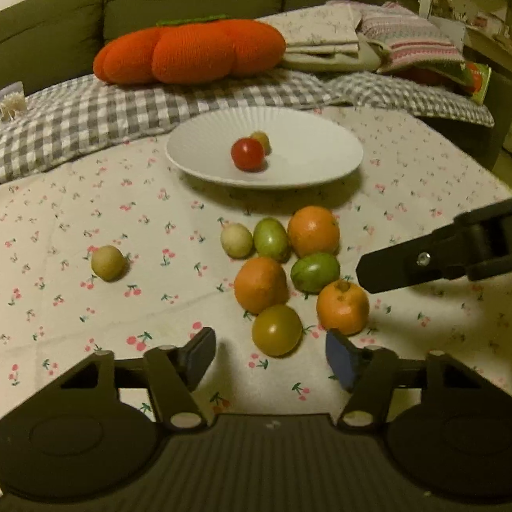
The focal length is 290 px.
Between the claim that the red tomato @ (248, 153) is further left than the yellow-green fruit @ (108, 260) and the claim that the yellow-green fruit @ (108, 260) is further left than the red tomato @ (248, 153), which is correct, the second claim or the first claim?
1. the second claim
2. the first claim
1

From the camera's view, does putting your hand on the right side of the red tomato @ (248, 153) and pushing move the red tomato @ (248, 153) toward the yellow-green fruit @ (108, 260)?
1. yes
2. no
1

In a y-up frame laid over the photo, is the y component of the offset vector from the red tomato @ (248, 153) toward the yellow-green fruit @ (108, 260) positive or negative?
1. negative
2. positive
1

